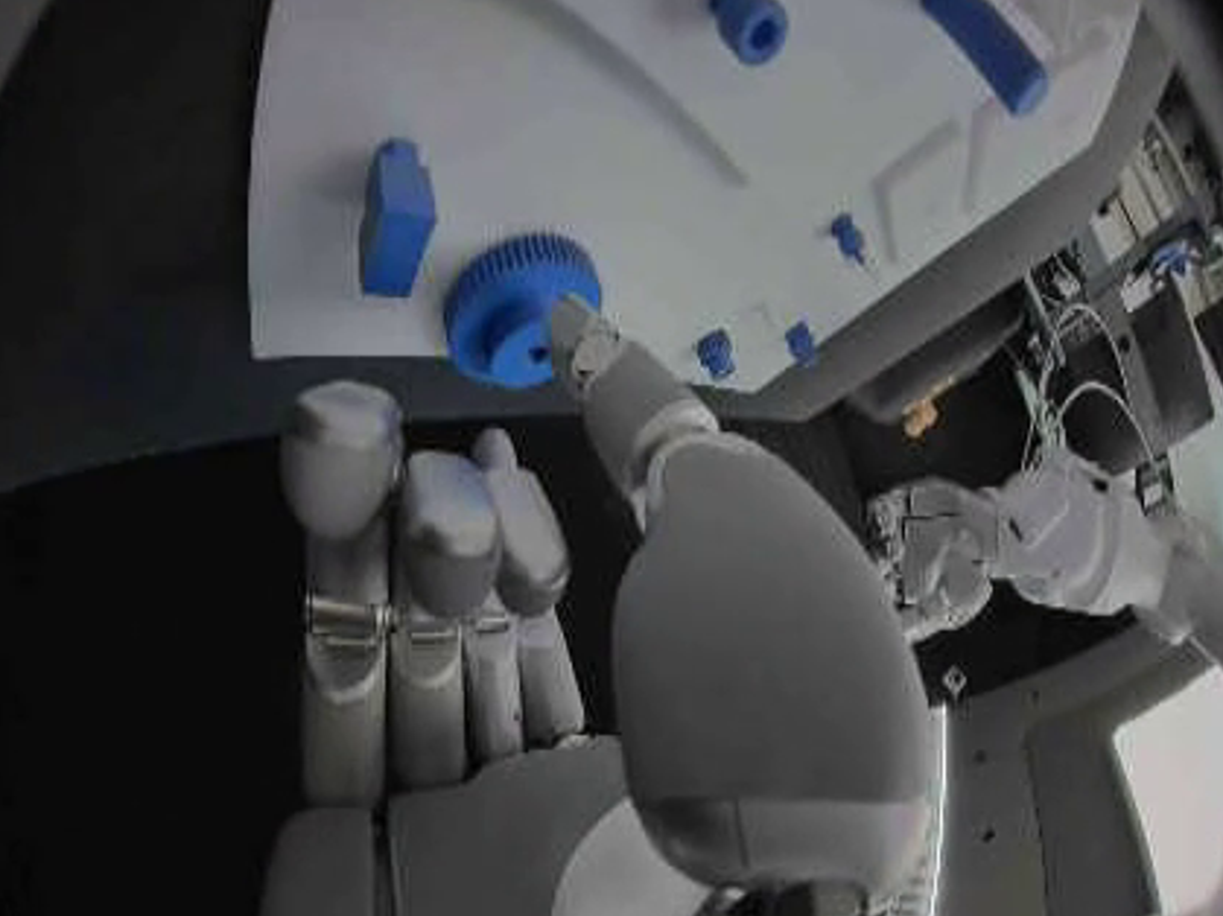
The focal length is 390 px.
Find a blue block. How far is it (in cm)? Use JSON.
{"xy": [401, 211], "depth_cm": 6.6}
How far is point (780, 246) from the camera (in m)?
0.17
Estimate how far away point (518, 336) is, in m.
0.13
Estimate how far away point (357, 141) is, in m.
0.07
